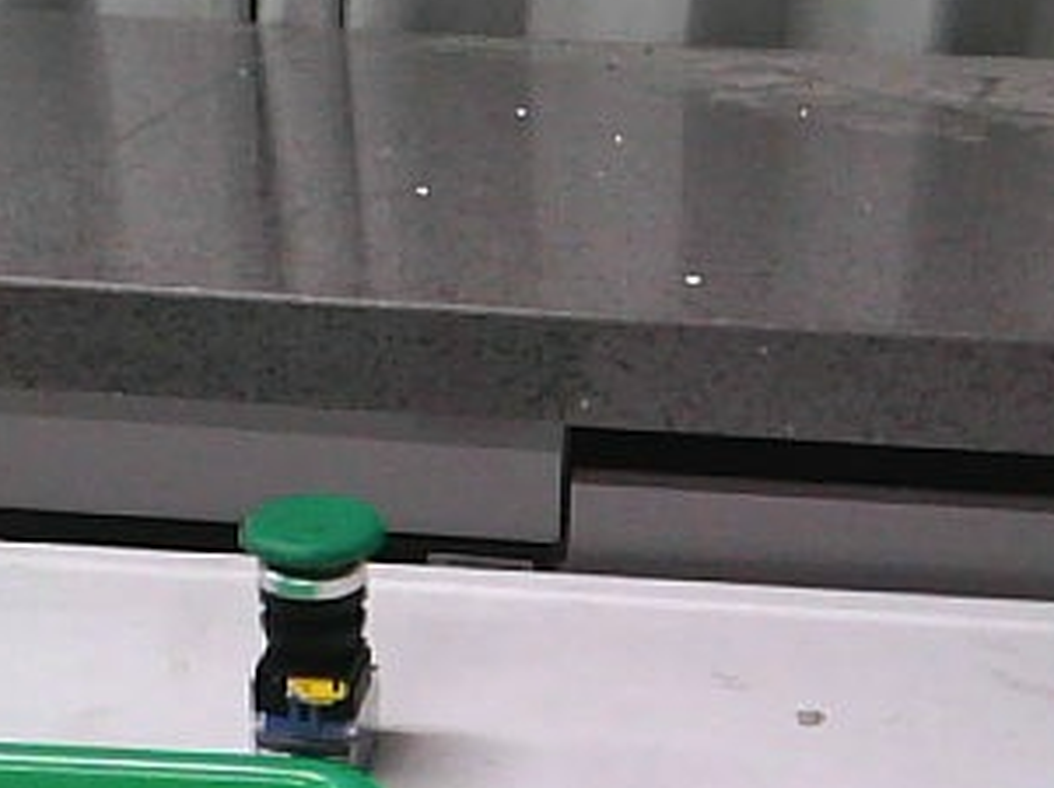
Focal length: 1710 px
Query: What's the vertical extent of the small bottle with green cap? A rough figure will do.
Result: 78 millimetres
